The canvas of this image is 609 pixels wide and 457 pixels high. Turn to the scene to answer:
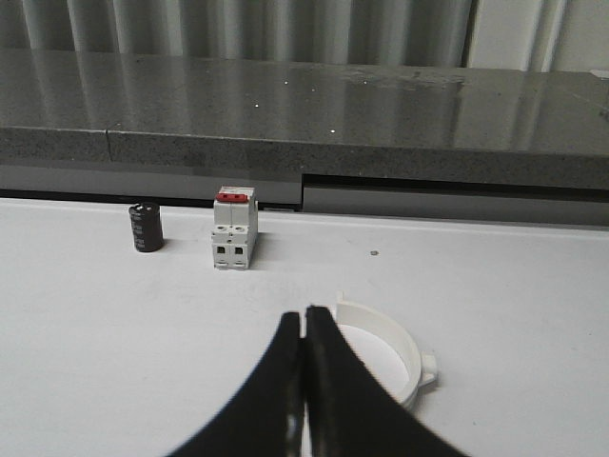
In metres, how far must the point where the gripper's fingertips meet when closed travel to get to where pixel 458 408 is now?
0.258

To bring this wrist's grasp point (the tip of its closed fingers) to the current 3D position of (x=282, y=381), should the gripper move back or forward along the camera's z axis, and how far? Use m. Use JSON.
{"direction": "back", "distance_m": 0.036}

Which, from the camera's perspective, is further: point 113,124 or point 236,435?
point 113,124

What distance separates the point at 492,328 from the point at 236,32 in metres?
0.849

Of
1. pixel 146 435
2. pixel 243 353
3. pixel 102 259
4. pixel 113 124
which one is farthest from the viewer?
pixel 113 124

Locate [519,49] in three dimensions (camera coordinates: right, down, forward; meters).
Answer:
(0.468, -0.360, 1.016)

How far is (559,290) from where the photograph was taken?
0.461 m

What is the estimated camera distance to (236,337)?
0.387 meters

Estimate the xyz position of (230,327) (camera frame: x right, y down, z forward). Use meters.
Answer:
(-0.060, 0.094, 0.398)

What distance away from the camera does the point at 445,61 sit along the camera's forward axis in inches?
40.55

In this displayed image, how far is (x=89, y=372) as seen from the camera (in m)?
0.350

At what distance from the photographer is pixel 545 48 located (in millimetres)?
1010

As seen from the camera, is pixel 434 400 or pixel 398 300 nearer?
pixel 434 400

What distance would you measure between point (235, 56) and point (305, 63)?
0.158 meters

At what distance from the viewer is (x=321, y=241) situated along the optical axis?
53.5 centimetres

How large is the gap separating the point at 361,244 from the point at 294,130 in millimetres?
165

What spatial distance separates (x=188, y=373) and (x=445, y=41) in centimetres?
91.6

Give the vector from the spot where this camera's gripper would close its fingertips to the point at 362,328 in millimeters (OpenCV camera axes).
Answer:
(49, 63, 283)

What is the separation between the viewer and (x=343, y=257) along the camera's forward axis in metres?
0.505

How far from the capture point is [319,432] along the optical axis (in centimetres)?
8.3

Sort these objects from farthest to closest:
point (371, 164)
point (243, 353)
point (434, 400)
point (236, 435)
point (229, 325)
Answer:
1. point (371, 164)
2. point (229, 325)
3. point (243, 353)
4. point (434, 400)
5. point (236, 435)

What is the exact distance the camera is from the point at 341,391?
77 millimetres

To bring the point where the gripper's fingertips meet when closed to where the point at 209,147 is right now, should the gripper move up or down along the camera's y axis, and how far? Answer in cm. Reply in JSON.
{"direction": "up", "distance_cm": 11.5}

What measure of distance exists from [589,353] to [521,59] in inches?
32.31

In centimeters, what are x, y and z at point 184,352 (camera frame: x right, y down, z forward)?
(-9.2, 10.7, 37.1)

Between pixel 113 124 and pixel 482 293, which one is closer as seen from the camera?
pixel 482 293

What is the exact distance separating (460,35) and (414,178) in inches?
23.92
